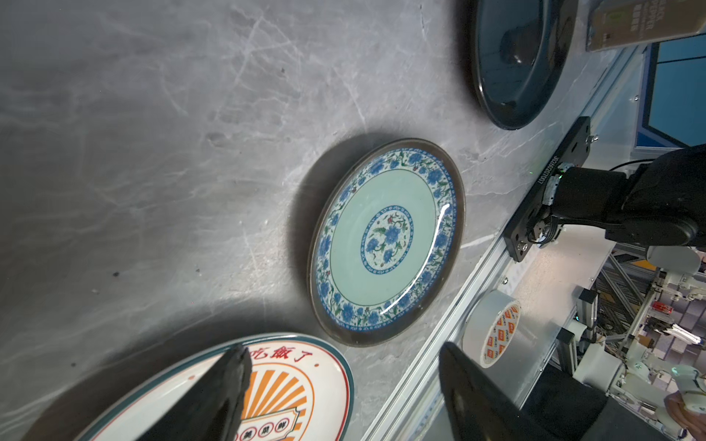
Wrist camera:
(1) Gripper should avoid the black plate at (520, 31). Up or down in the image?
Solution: down
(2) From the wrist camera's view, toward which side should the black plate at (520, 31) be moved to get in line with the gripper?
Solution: left
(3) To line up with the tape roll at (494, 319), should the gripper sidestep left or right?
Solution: right
